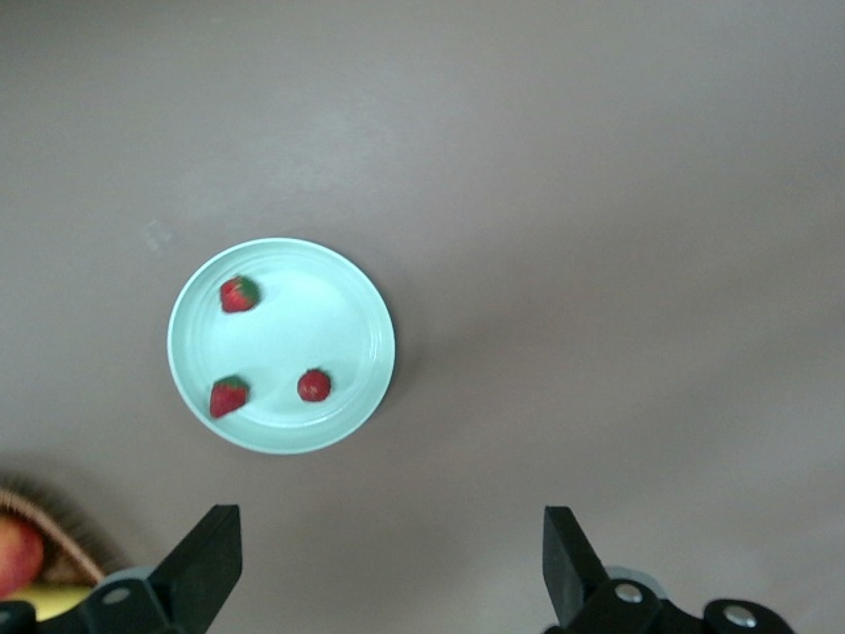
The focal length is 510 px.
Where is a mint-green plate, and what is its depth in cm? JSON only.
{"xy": [321, 316], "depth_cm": 47.4}
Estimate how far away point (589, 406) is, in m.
0.529
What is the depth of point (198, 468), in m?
0.493
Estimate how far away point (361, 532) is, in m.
0.526
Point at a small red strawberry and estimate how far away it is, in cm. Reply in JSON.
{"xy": [230, 392], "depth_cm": 46.0}
